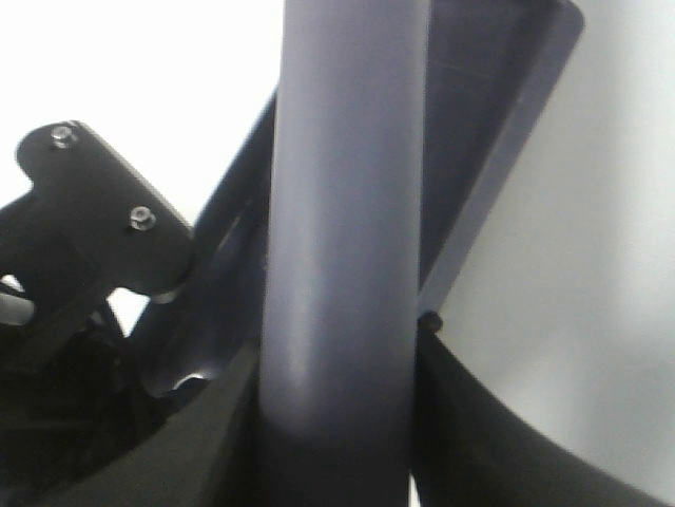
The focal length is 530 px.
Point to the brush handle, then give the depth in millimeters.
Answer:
(344, 264), 90 millimeters

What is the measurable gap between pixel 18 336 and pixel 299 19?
12.0cm

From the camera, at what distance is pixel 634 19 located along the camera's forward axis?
0.527 feet

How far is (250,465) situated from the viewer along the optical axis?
9.7cm

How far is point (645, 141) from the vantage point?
0.156m

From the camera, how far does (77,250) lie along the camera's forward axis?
0.161 meters

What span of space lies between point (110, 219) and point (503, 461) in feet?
0.441

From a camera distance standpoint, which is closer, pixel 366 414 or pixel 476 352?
pixel 366 414

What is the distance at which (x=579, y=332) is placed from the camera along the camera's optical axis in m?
0.160

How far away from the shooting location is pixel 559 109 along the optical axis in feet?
0.554

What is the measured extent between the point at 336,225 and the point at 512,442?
4.3 centimetres

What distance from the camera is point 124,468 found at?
0.226ft

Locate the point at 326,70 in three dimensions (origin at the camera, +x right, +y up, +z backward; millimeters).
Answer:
(-2, 29, -92)

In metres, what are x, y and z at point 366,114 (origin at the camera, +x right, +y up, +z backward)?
(0.005, 0.021, -0.092)

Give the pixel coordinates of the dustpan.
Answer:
[497,126]

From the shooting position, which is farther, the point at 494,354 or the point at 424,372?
the point at 494,354

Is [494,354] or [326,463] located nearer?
[326,463]

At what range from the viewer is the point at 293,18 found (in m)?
0.096

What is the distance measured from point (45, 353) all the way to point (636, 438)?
6.68 inches
